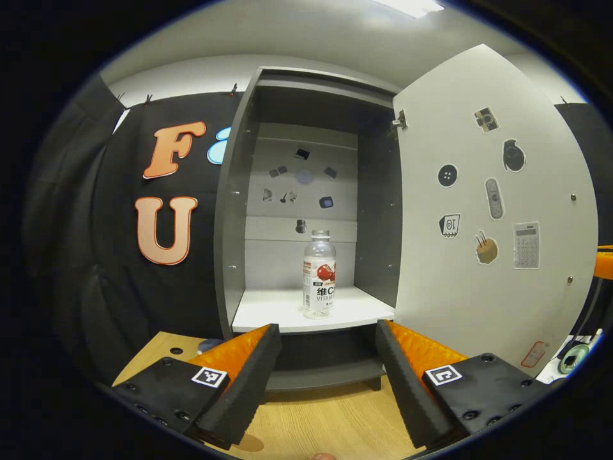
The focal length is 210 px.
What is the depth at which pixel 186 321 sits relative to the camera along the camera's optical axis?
663 mm

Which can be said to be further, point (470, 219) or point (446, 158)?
point (446, 158)

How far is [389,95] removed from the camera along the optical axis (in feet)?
1.27

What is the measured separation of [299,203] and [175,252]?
0.52 metres

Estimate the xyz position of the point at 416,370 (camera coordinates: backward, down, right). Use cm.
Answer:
(-6.7, 8.1, 5.3)

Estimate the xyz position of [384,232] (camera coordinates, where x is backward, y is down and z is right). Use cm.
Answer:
(-46.3, 0.6, 18.5)

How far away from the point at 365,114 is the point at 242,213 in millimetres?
452

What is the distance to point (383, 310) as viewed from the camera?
0.39 meters

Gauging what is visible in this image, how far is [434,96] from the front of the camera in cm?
24.6

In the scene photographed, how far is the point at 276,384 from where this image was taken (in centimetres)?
33.6

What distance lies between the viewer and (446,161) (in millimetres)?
254

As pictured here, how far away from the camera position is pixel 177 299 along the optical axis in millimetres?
659

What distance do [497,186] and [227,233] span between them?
1.318 ft

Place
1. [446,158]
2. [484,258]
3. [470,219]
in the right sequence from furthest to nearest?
[446,158], [470,219], [484,258]

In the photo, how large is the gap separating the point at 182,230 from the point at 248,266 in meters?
0.33

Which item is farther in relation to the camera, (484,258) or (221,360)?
(484,258)

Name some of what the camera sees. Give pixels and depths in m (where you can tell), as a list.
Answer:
- clear bottle (320, 275)
- wooden table (315, 421)
- white shelf (263, 313): 0.382 m
- grey cabinet (239, 191)

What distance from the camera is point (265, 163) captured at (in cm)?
59.4
